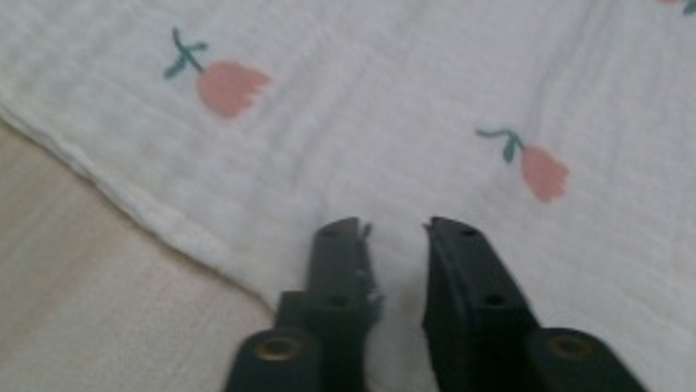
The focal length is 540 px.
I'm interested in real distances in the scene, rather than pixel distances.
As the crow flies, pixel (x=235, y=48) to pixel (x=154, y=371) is 3.3 in.
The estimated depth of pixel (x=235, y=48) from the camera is 5.6 in.
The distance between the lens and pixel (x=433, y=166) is 5.4 in.
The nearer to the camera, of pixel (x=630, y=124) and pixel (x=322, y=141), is pixel (x=322, y=141).
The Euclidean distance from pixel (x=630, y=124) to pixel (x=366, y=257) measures 4.1 in.
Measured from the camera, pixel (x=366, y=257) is 3.8 in away.
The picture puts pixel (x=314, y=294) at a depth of 3.0 in.
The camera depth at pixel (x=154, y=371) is 4.0 in.
